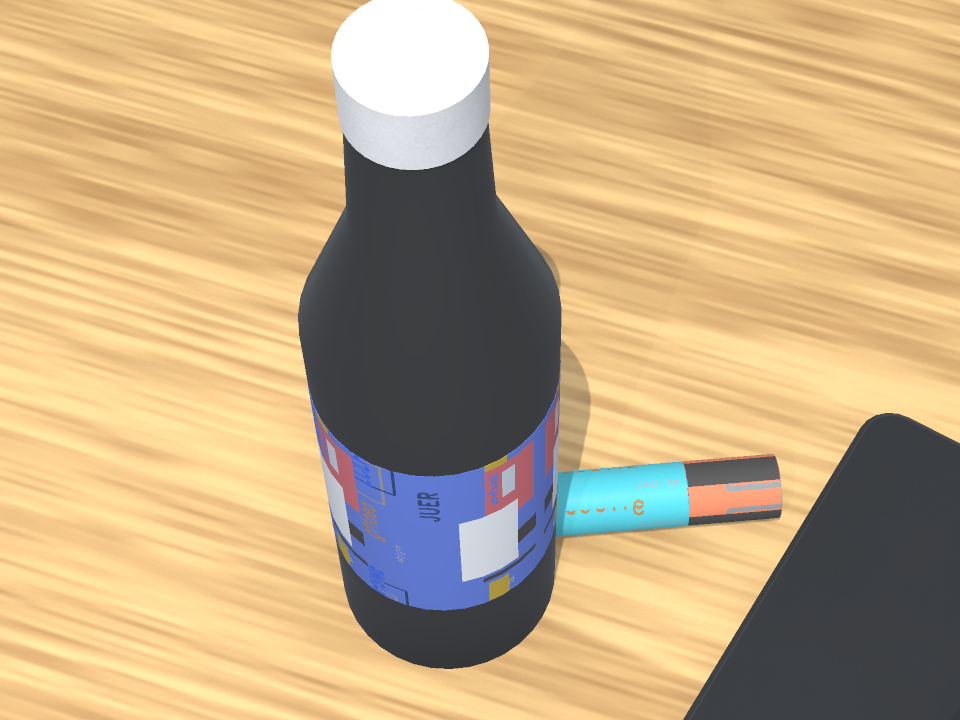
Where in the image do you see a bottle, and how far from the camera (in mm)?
(432, 351), 450 mm

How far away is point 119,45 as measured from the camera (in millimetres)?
697

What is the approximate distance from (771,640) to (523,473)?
11.4cm

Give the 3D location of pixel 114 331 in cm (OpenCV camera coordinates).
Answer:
(-11.1, -0.9, 64.1)

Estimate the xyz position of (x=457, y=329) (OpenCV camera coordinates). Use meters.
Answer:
(-0.005, -0.006, 0.448)

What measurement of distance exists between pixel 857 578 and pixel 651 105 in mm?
179

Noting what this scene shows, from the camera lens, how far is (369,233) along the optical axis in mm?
431

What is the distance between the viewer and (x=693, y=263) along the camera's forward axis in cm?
64.9

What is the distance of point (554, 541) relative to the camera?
56.9 centimetres

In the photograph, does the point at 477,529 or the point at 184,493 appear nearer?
the point at 477,529

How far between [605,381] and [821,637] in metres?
0.103

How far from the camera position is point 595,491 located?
0.589 meters

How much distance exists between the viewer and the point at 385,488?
494 millimetres

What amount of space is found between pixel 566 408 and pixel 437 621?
0.095m

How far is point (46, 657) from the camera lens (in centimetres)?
58.7

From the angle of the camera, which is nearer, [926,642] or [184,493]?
[926,642]

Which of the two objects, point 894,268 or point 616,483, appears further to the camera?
point 894,268

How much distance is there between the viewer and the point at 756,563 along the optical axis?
597mm
